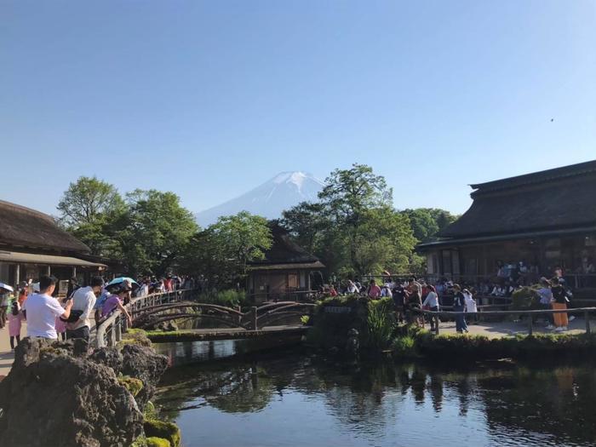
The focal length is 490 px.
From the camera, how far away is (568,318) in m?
18.7

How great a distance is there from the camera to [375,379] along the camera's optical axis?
15.1 meters

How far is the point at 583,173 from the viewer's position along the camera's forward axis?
26.7 metres

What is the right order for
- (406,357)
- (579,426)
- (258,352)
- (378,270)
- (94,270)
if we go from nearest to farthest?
(579,426) < (406,357) < (258,352) < (94,270) < (378,270)

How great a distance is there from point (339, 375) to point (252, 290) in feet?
66.9

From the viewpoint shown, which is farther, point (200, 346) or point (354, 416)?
point (200, 346)

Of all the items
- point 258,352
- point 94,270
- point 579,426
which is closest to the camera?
point 579,426

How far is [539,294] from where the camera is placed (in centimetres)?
1812

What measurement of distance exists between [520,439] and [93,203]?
50669 mm

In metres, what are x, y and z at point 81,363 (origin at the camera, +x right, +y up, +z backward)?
(-2.53, -1.63, -5.77)

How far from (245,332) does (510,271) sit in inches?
510

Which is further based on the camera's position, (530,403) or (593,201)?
(593,201)

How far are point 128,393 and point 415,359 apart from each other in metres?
12.8

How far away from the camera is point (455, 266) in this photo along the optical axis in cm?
2953

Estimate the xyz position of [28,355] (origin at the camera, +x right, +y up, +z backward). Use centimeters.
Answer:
(-317, -155, -581)

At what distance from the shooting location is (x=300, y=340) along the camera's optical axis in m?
22.4

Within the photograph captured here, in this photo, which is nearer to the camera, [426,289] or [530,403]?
[530,403]

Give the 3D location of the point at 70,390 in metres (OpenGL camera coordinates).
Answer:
(-2.59, -1.90, -5.63)

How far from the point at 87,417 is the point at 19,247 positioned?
22.6 meters

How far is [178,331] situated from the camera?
18.9 metres

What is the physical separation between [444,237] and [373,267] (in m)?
9.81

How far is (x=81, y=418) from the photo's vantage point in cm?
563

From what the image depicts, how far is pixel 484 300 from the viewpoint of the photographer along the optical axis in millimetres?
23016
